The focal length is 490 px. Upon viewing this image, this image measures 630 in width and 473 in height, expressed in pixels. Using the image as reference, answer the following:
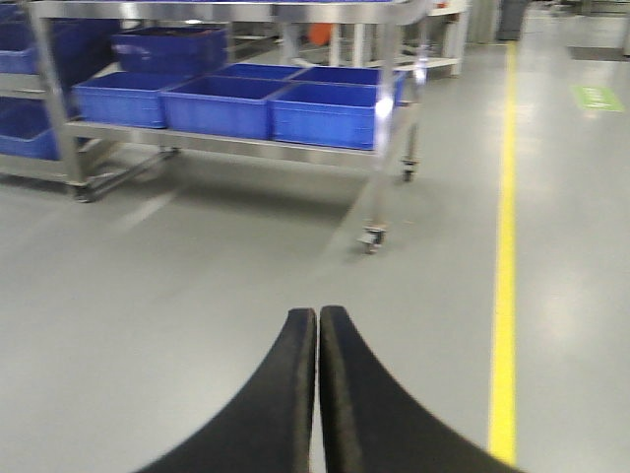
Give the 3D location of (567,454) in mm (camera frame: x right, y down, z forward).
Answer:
(583, 542, 1138)

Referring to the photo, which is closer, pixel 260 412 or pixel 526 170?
pixel 260 412

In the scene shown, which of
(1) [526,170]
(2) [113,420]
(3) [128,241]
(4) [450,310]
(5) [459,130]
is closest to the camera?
(2) [113,420]

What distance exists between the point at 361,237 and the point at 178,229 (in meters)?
0.82

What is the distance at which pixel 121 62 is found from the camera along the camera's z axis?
8.069ft

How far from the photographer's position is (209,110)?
2.01 meters

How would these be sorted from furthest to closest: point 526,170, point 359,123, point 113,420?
point 526,170
point 359,123
point 113,420

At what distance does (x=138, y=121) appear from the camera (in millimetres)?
2173

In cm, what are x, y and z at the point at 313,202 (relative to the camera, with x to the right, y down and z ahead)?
(-0.8, -8.8, 236.4)

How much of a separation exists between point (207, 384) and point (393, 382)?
4.488 ft

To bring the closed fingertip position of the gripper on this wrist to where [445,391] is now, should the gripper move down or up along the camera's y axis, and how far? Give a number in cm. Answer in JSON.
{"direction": "down", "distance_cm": 42.6}

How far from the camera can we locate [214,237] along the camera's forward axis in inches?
81.68

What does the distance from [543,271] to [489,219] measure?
42.2 centimetres

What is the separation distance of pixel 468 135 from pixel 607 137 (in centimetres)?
84.7

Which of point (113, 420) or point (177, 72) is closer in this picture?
point (113, 420)

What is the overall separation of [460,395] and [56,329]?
123.9 centimetres

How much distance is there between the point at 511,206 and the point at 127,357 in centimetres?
174.3

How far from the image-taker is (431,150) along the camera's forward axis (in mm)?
2948

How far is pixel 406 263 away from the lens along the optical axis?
1864 mm

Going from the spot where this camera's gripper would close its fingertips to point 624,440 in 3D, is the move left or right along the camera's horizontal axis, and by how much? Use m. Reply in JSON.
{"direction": "right", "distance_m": 0.735}

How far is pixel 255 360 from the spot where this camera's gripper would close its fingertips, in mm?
1369

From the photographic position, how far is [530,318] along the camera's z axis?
1566mm

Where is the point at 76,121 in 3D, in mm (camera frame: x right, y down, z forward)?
(-1094, -453, 2252)

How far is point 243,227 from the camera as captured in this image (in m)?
2.16

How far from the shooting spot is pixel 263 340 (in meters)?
1.50

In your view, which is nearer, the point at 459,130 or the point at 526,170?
the point at 526,170

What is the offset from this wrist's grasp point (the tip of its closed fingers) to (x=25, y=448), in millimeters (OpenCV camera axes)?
(-694, 517, 1053)
